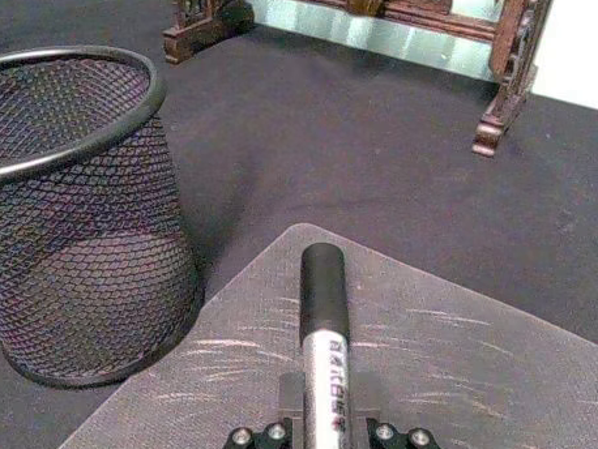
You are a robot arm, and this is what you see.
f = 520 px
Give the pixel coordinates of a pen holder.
(33, 219)
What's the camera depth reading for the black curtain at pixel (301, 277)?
no black curtain visible
